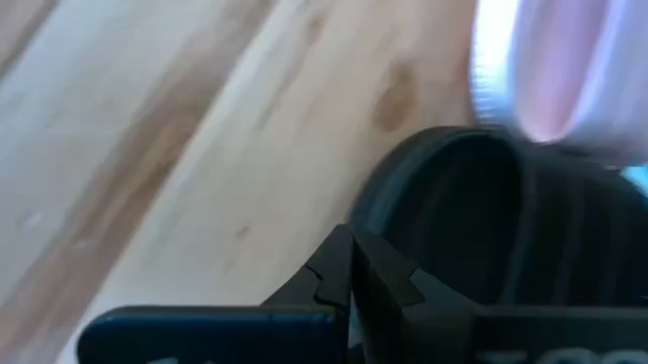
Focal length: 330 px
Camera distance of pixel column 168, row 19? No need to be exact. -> Approximately 9 cm.
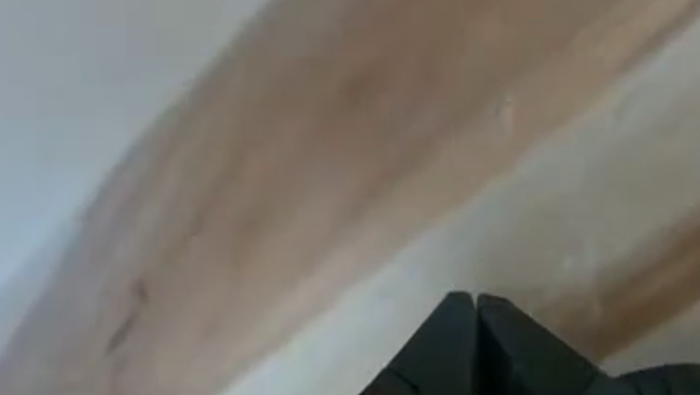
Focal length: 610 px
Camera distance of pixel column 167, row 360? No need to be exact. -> Approximately 12 cm.
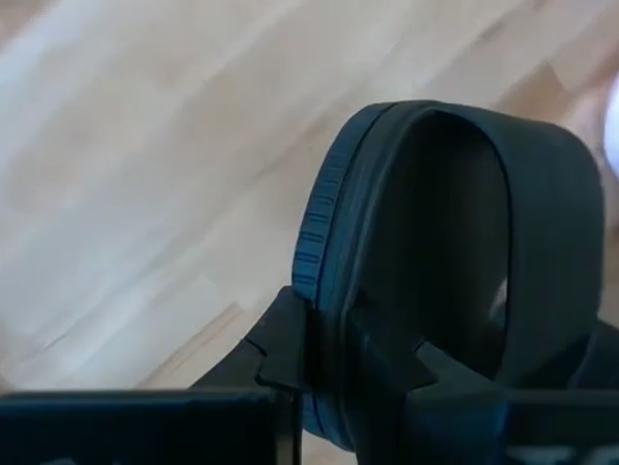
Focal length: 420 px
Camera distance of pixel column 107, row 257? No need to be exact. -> Approximately 27 cm.
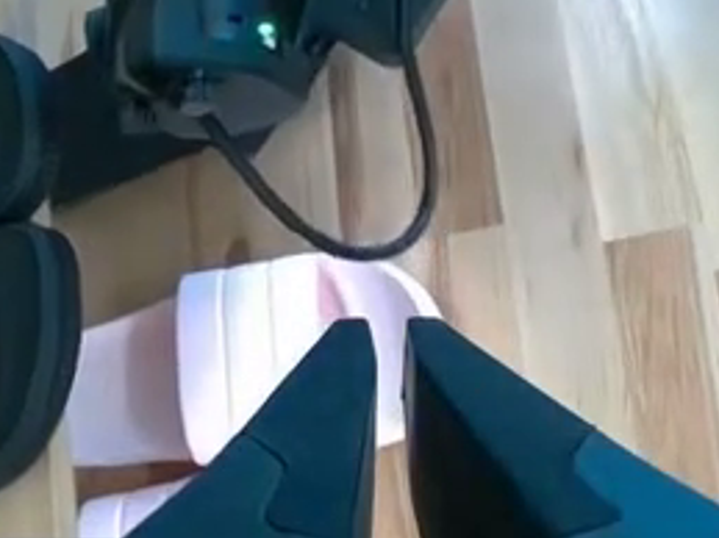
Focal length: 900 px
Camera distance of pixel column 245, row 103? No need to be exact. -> Approximately 29 cm.
